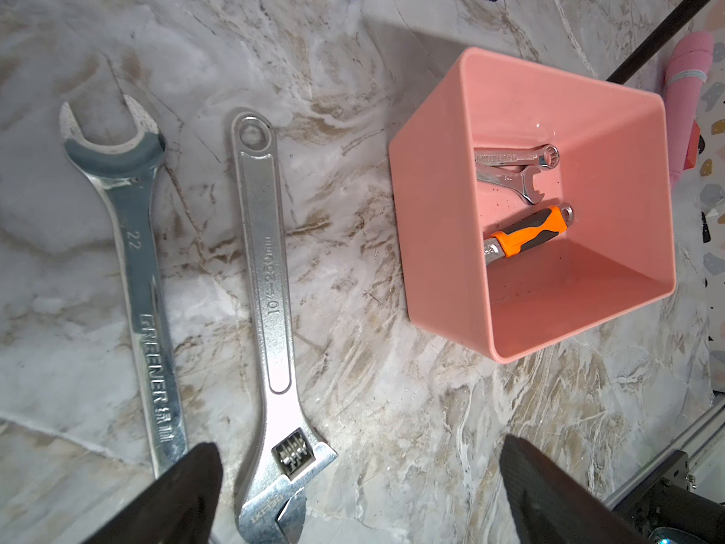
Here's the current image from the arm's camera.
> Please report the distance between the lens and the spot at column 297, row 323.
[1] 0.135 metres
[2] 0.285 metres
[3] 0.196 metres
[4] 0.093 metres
3
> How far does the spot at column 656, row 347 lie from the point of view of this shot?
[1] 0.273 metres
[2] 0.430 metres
2
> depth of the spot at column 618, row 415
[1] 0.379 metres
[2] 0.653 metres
1
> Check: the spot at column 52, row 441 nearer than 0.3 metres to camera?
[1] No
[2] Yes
2
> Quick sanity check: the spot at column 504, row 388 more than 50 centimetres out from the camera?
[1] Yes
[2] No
2
